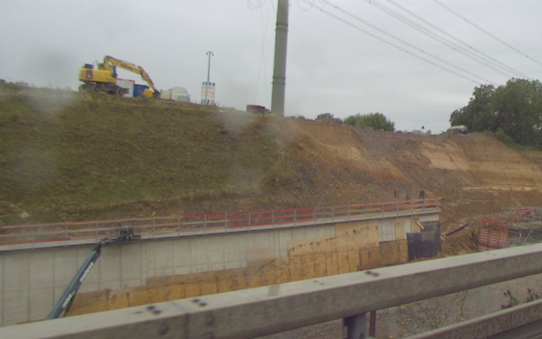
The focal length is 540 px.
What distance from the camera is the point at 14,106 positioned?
48.0 m

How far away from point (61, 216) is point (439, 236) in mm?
34344

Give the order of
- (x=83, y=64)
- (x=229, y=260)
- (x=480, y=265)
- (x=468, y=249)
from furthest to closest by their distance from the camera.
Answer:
(x=468, y=249)
(x=83, y=64)
(x=480, y=265)
(x=229, y=260)

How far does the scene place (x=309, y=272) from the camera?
44893mm

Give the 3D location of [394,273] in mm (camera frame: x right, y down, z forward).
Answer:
(11212, 9133, 48142)

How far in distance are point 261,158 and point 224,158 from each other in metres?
3.89

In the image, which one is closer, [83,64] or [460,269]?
[460,269]

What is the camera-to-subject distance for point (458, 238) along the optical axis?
206 feet

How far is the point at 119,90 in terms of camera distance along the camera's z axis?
2359 inches

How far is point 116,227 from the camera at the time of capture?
37.4m

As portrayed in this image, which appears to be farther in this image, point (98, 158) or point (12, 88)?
point (12, 88)

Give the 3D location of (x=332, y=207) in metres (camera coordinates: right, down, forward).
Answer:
(5.71, 3.44, 49.80)

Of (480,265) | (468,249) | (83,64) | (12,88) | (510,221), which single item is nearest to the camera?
(480,265)

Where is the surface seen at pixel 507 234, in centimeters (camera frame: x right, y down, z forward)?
(2674, 709, 5801)

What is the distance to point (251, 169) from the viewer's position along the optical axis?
50864 millimetres

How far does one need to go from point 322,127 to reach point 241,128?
22655 mm

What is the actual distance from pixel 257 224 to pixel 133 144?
1362cm

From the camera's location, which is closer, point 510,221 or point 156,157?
point 156,157

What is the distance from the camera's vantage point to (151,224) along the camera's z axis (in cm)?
3846

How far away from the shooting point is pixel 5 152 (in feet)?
142

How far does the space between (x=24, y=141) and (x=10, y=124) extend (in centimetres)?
213

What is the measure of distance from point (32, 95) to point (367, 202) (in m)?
30.9

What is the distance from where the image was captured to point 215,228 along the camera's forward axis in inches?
1605
